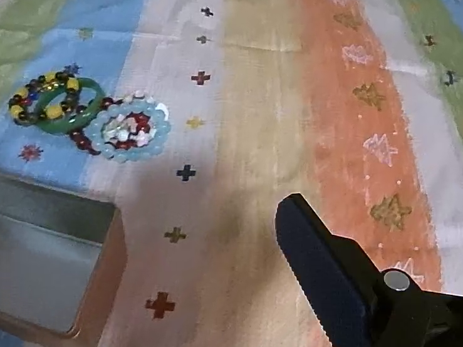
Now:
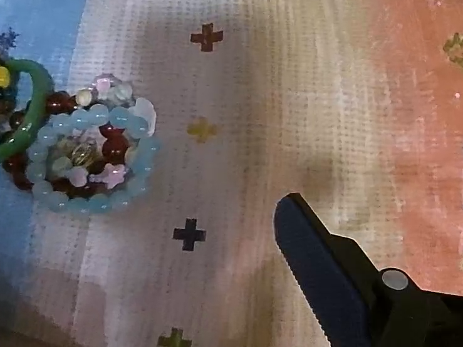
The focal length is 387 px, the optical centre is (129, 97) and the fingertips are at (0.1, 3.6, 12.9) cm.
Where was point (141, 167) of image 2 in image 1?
[158, 136]
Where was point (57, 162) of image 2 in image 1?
[108, 130]
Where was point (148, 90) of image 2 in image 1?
[164, 100]
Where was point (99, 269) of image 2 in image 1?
[129, 190]
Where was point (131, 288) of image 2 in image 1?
[149, 203]
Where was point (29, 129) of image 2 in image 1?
[89, 115]
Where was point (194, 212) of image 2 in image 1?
[189, 161]
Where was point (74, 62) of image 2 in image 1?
[119, 84]
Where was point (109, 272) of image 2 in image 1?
[135, 192]
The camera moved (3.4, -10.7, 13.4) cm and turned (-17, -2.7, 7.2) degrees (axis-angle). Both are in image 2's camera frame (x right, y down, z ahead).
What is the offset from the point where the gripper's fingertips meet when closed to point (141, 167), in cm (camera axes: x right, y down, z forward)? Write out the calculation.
Same point in image 1: (158, 136)
Lens distortion: small
With the camera's turn undone = (158, 136) rotated by (17, 2.7, -7.2) degrees = (175, 15)
Parallax in y = 15 − 167 = -152 px
Pixels from centre = 15 − 97 = -82 px
Depth = (focal length × move down − pixels from centre × move ahead) / parallax = (387 × (-10.7) − (-82) × 13.4) / (-152) = (-4140.9 − (-1098.8)) / (-152) = -3042.1 / (-152) = 20.0 cm
Right of the camera = (x − centre x) × depth / focal length = (141 − 129) × 20.0 / 387 = 0.6 cm
Down from the camera = (y − centre y) × depth / focal length = (167 − 97) × 20.0 / 387 = 3.6 cm
Offset = (right, down, depth) − fingertips = (0.6, 3.6, 20.0) − (0.1, 3.6, 12.9) = (0.5, 0.0, 7.1) cm
Between the fingers? no
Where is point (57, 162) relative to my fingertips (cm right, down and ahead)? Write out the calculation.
Same point in image 1: (108, 130)
Lens distortion: small
With the camera's turn undone = (108, 130) rotated by (17, 2.7, -7.2) degrees = (123, 15)
Parallax in y = 15 − 162 = -147 px
Pixels from centre = 15 − 97 = -82 px
Depth = (focal length × move down − pixels from centre × move ahead) / parallax = (387 × (-10.7) − (-82) × 13.4) / (-147) = (-4140.9 − (-1098.8)) / (-147) = -3042.1 / (-147) = 20.7 cm
Right of the camera = (x − centre x) × depth / focal length = (57 − 129) × 20.7 / 387 = -3.9 cm
Down from the camera = (y − centre y) × depth / focal length = (162 − 97) × 20.7 / 387 = 3.5 cm
Offset = (right, down, depth) − fingertips = (-3.9, 3.5, 20.7) − (0.1, 3.6, 12.9) = (-4.0, -0.1, 7.8) cm
Between the fingers? no
